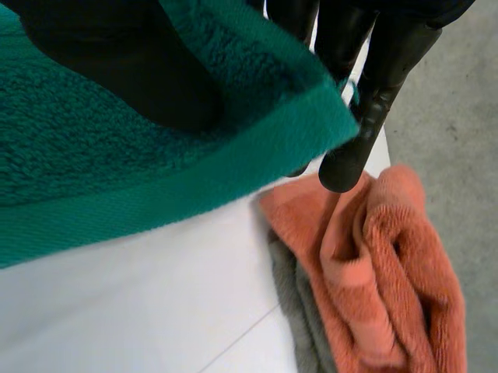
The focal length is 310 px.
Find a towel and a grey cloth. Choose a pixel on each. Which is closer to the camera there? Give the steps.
Towel: pixel (367, 246), depth: about 20.5 cm
Grey cloth: pixel (312, 349), depth: about 27.5 cm
Comparison: 20.5 < 27.5
Closer: towel
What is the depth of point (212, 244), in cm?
22.5
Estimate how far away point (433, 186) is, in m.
0.56
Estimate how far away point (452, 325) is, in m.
0.19
